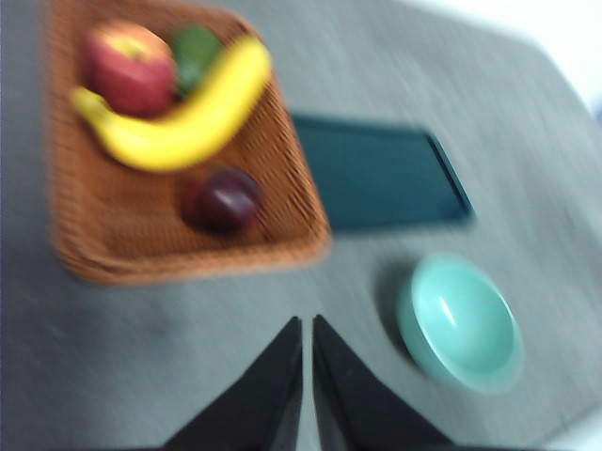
Q: Pick the one farther from the gripper's fingertips: the red apple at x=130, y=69 or the green fruit at x=195, y=46? Format: JSON
A: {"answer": "green fruit"}
Q: Say right or left: where is the banana relative to the gripper jaws in the photo? Format: JSON
A: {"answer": "left"}
Q: In terms of horizontal position, is the wicker basket at x=119, y=232 to the right of the gripper? Format: JSON
A: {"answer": false}
Q: To get the banana to the red apple, which way does it have to go in the frame: down or up? Format: JSON
A: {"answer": "up"}
Q: The red apple is the goal: which vertical direction on screen gets the wicker basket at x=119, y=232 there? Format: JSON
A: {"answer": "up"}
